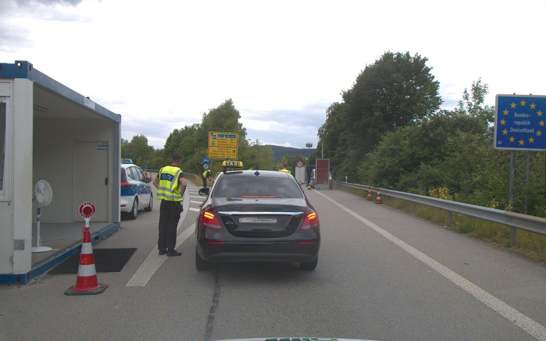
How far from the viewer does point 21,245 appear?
19.5 feet

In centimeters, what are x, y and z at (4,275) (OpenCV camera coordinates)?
(-355, 134, 598)

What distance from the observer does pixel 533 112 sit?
13.0m

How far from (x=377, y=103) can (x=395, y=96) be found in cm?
164

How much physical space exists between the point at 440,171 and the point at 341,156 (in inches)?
1483

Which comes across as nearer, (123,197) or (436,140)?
(123,197)

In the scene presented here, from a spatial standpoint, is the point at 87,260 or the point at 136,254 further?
the point at 136,254

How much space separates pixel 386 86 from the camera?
4055 cm

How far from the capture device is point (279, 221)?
6.11m

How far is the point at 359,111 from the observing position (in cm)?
4269

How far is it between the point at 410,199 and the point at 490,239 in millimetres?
7798

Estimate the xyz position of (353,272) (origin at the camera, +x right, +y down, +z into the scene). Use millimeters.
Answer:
(1146, 1510, 6918)

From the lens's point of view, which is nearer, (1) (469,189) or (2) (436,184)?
(1) (469,189)

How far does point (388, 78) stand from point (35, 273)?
40171 millimetres

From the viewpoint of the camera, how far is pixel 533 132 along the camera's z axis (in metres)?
13.0

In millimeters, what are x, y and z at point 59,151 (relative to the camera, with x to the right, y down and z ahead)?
(-5528, -388, 11660)

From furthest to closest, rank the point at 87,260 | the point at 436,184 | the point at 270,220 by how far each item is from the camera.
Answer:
1. the point at 436,184
2. the point at 270,220
3. the point at 87,260

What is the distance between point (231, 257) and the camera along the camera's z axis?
5.94m

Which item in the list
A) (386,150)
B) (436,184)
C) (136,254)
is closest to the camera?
(136,254)

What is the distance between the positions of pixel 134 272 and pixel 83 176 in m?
5.70

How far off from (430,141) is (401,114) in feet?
56.0

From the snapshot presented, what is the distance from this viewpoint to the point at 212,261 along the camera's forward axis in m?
5.95

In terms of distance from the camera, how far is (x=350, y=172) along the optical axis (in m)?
46.7
